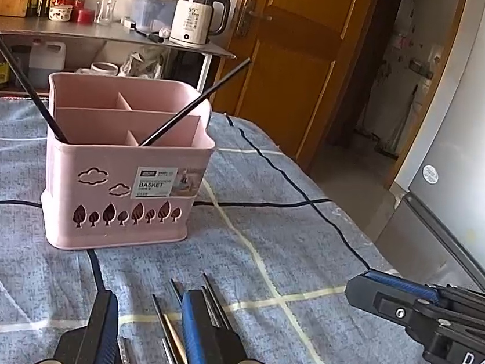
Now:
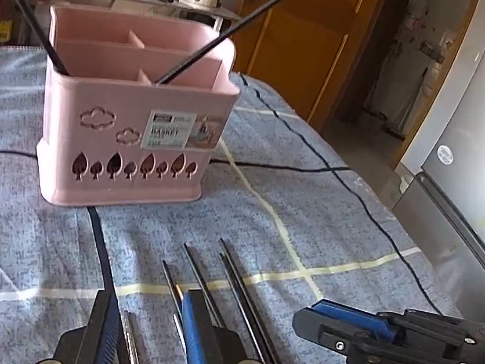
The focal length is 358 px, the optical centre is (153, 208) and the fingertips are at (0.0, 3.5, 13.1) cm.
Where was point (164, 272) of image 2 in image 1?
[154, 304]
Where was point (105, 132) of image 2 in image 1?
[100, 187]
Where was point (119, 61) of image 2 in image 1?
[110, 122]
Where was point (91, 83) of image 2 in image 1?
[86, 148]
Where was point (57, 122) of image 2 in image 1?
[59, 180]
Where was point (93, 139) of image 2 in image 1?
[90, 193]
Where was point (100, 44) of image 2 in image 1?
[92, 109]
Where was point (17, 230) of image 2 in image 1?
[28, 271]
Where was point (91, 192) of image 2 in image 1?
[90, 237]
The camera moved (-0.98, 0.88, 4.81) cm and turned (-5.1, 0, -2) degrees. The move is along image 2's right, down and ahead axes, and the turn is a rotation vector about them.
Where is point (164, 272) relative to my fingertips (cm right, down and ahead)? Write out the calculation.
In image 1: (154, 304)
Lens distortion: small
With the camera's turn undone = (154, 304) rotated by (5.1, 0, 2) degrees = (151, 271)
Shift in x = 151 - 164 = -13 px
Pixels from centre = 151 - 153 = -2 px
Depth = (focal length × move right - pixels from centre × move ahead) / shift = (358 × (-0.98) - (-2) × 4.81) / (-13) = (-350.84 - (-9.62)) / (-13) = -341.22 / (-13) = 26.2 cm
Right of the camera = (x - centre x) × depth / focal length = (164 - 153) × 26.2 / 358 = 0.8 cm
Down from the camera = (y - centre y) × depth / focal length = (272 - 208) × 26.2 / 358 = 4.7 cm
From the fingertips = (right, down, depth) - fingertips = (0.8, 4.7, 26.2) - (0.0, 3.5, 13.1) = (0.8, 1.2, 13.1) cm
Between the fingers? no
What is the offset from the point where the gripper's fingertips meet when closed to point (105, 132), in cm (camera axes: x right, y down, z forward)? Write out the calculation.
In image 1: (100, 187)
Lens distortion: too large to triangulate
Depth by eye ≈ 25.4 cm
Right of the camera ≈ -3.5 cm
Down from the camera ≈ -5.6 cm
From the fingertips = (right, down, depth) - fingertips = (-3.5, -5.6, 25.4) - (0.0, 3.5, 13.1) = (-3.5, -9.1, 12.3) cm
Between the fingers? no
